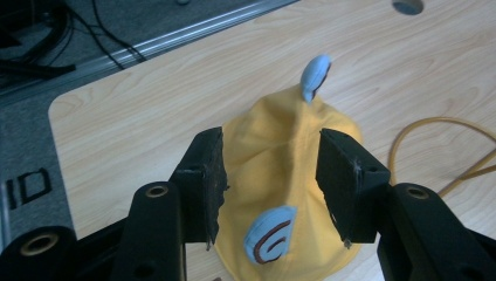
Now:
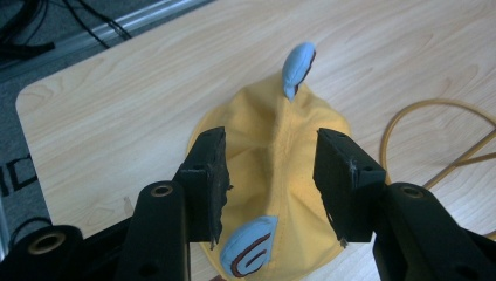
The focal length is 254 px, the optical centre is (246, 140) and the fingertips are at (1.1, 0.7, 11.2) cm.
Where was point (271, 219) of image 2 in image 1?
[291, 208]
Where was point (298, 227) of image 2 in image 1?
[314, 223]
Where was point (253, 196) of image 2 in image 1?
[272, 190]
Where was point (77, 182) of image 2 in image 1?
[99, 183]
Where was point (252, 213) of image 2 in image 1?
[271, 205]
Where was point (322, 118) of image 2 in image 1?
[336, 122]
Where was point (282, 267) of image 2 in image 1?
[299, 260]
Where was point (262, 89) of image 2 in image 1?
[280, 97]
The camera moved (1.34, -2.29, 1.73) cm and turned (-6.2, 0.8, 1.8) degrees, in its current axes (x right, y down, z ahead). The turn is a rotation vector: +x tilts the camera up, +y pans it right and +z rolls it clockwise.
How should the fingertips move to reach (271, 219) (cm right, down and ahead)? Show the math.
Same point in image 1: (291, 208)
Lens distortion: small
Without the rotation = (291, 208) rotated by (6.2, -0.8, -1.8) degrees = (288, 178)
Parallax in y = 178 - 219 = -41 px
Pixels from centre = 178 - 140 = 38 px
Depth = (focal length * move down - pixels from centre * move ahead) / parallax = (254 * (-2.29) - 38 * 1.73) / (-41) = (-581.66 - 65.74) / (-41) = -647.4 / (-41) = 15.8 cm
Right of the camera = (x - centre x) * depth / focal length = (271 - 246) * 15.8 / 254 = 1.6 cm
Down from the camera = (y - centre y) * depth / focal length = (219 - 140) * 15.8 / 254 = 4.9 cm
From the fingertips = (right, down, depth) - fingertips = (1.6, 4.9, 15.8) - (1.1, 0.7, 11.2) = (0.5, 4.2, 4.6) cm
Would the fingertips close on that exact spot? no
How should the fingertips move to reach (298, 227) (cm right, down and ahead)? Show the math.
Same point in image 1: (314, 223)
Lens distortion: small
Without the rotation = (314, 223) rotated by (6.2, -0.8, -1.8) degrees = (310, 191)
Parallax in y = 191 - 227 = -36 px
Pixels from centre = 191 - 140 = 51 px
Depth = (focal length * move down - pixels from centre * move ahead) / parallax = (254 * (-2.29) - 51 * 1.73) / (-36) = (-581.66 - 88.23) / (-36) = -669.89 / (-36) = 18.6 cm
Right of the camera = (x - centre x) * depth / focal length = (298 - 246) * 18.6 / 254 = 3.8 cm
Down from the camera = (y - centre y) * depth / focal length = (227 - 140) * 18.6 / 254 = 6.4 cm
From the fingertips = (right, down, depth) - fingertips = (3.8, 6.4, 18.6) - (1.1, 0.7, 11.2) = (2.7, 5.7, 7.4) cm
Would the fingertips close on that exact spot? no
